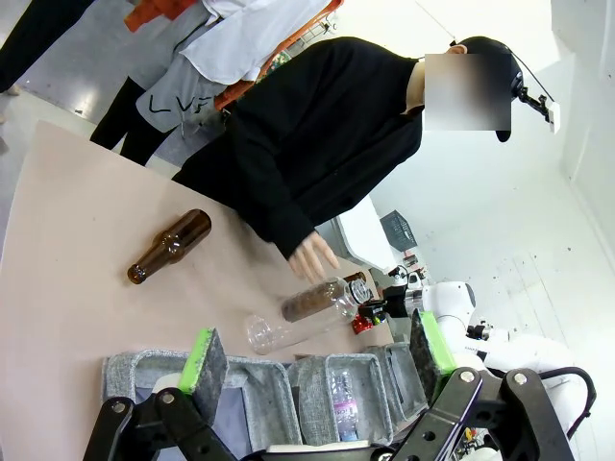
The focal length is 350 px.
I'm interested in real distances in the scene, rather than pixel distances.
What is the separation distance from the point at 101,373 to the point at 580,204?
3872 millimetres

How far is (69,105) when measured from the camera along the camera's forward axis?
1320 millimetres

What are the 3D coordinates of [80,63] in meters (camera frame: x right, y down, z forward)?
(-1.226, -0.926, 1.418)

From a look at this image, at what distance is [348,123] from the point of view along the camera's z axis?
2.220 ft

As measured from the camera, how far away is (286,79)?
0.612 m

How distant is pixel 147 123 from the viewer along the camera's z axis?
1252mm

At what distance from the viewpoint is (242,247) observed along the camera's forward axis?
0.723 metres

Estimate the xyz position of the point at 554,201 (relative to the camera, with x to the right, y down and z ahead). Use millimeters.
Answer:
(2519, -356, 2917)

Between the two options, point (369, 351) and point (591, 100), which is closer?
point (369, 351)

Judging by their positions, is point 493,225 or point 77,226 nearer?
point 77,226

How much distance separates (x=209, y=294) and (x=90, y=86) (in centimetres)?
158.0

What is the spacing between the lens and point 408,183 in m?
2.848

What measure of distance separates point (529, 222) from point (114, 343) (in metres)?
3.663

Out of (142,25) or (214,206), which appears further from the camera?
(142,25)

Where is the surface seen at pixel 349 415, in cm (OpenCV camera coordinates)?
(8.6, 37.8, 66.4)

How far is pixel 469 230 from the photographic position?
3412 mm

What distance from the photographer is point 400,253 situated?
227.2cm

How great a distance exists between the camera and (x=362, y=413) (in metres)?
0.752

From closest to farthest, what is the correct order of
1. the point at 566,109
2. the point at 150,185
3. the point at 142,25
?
the point at 150,185 < the point at 142,25 < the point at 566,109

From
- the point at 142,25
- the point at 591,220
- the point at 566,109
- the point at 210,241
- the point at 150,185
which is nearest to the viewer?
the point at 150,185

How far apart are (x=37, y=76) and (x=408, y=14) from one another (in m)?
2.308

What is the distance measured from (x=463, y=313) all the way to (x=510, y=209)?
301.5 cm

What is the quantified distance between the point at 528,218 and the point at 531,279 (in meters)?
0.630
